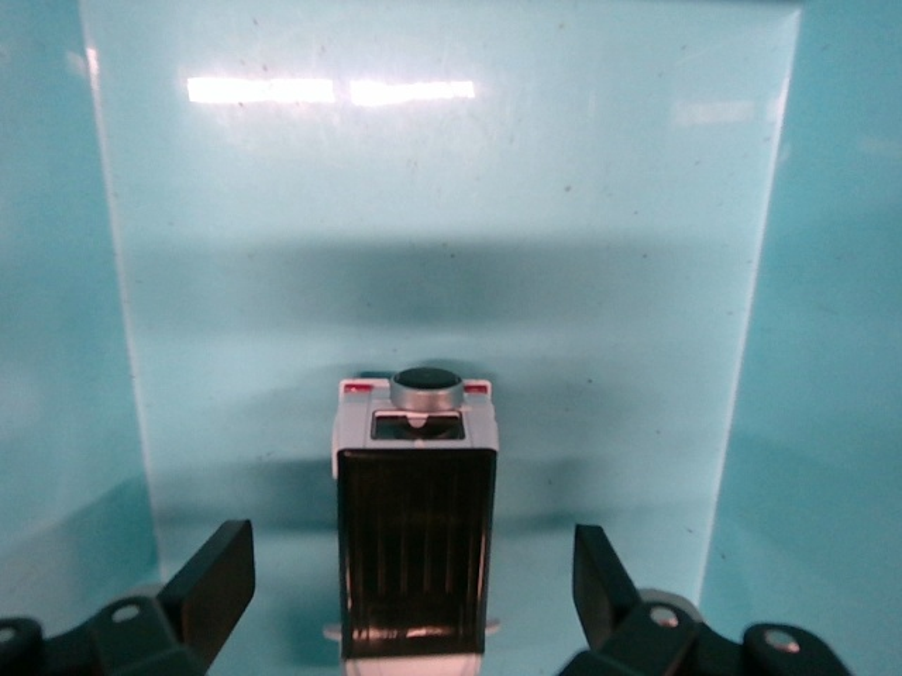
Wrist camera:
tool tip to the turquoise bin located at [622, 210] along axis	2.9 centimetres.
the turquoise bin left-right relation to gripper	Right.
fingertip-to-round silver knob located at [420, 390] distance	4.6 centimetres.
the turquoise bin vert. offset from the gripper axis, wrist cam	10.0 centimetres up.
